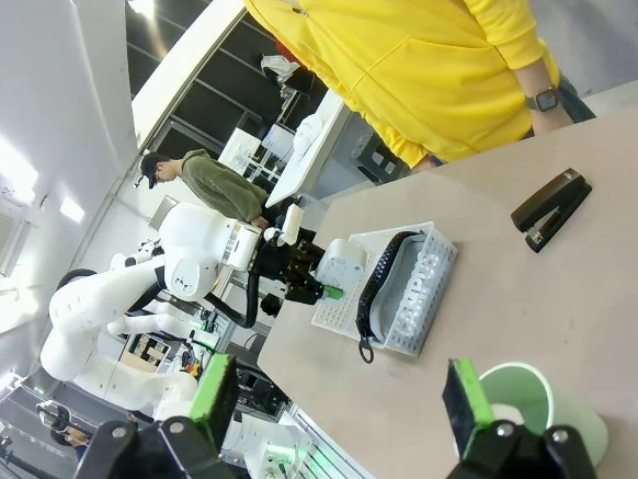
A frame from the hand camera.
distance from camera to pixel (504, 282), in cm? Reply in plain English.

Pixel (504, 282) is at a depth of 53.9 centimetres.

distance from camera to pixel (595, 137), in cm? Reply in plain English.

Pixel (595, 137) is at a depth of 45.6 centimetres.

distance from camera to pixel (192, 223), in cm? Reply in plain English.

Pixel (192, 223) is at a depth of 66.5 centimetres.

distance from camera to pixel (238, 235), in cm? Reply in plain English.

Pixel (238, 235) is at a depth of 66.0 centimetres.

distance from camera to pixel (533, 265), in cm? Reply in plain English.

Pixel (533, 265) is at a depth of 49.6 centimetres.

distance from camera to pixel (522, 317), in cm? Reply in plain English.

Pixel (522, 317) is at a depth of 47.6 centimetres.

